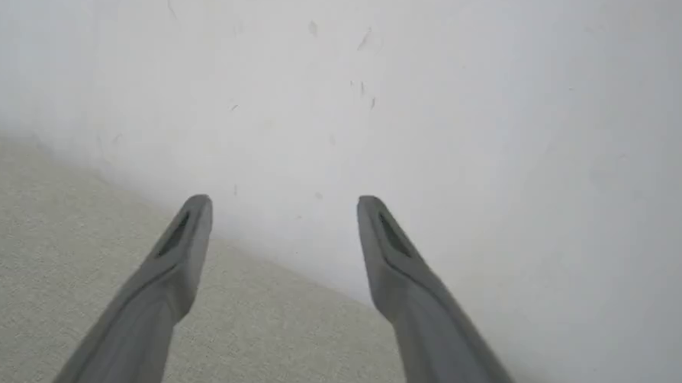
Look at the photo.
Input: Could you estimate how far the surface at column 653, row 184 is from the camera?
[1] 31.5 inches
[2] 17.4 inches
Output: 2
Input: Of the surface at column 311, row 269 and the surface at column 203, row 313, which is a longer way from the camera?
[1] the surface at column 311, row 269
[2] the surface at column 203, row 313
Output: 1
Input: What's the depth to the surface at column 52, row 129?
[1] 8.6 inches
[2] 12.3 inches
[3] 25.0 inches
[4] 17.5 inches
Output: 3
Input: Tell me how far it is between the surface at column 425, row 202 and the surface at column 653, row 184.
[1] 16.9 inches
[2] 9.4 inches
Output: 2
